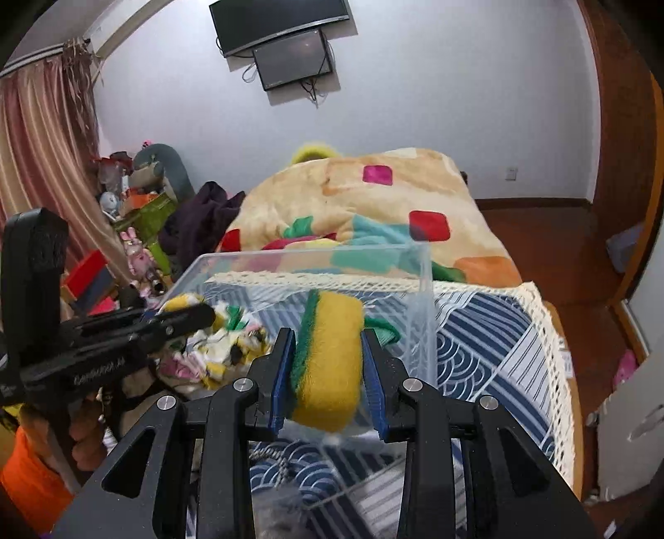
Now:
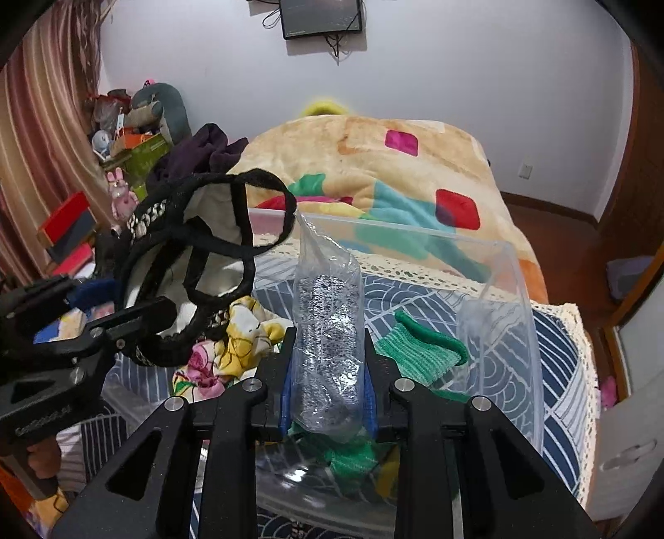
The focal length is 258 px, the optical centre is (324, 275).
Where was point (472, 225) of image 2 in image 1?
[444, 236]
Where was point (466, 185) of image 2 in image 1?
[438, 201]
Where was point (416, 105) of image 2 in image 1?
[396, 133]
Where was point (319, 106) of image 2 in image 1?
[307, 150]
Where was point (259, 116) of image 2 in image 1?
[254, 167]
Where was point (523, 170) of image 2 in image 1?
[508, 174]
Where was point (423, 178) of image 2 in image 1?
[398, 203]
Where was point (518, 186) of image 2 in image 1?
[508, 190]
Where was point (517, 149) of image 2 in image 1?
[498, 153]
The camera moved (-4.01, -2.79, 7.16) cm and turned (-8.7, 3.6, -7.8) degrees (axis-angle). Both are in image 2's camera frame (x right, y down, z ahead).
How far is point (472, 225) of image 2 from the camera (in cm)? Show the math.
In image 1: (444, 236)
Lens distortion: too large to triangulate
Depth ≈ 38.6 cm
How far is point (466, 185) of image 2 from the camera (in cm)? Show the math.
In image 1: (438, 201)
Lens distortion: too large to triangulate
Depth ≈ 46.8 cm
